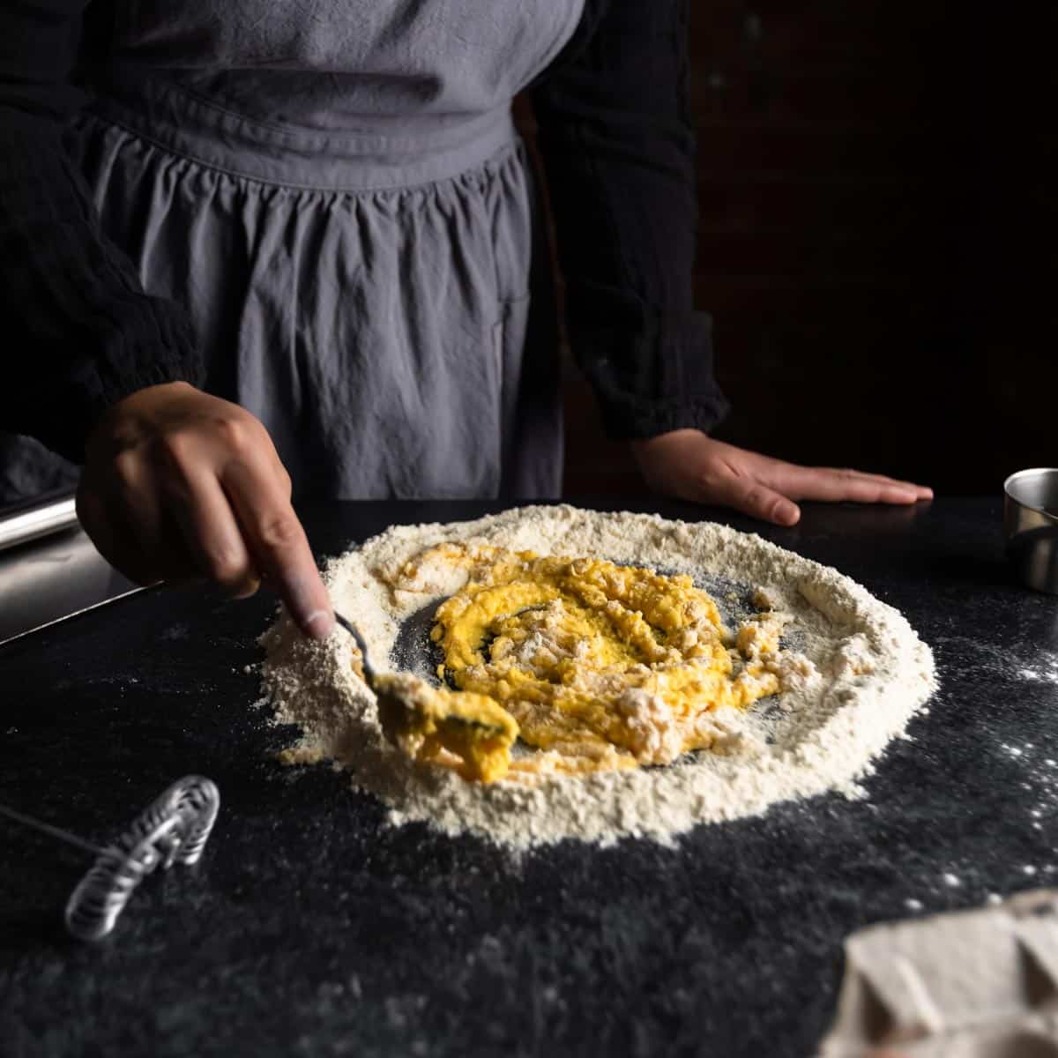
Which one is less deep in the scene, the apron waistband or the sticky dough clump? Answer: the sticky dough clump
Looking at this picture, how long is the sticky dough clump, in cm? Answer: approximately 20.8 cm
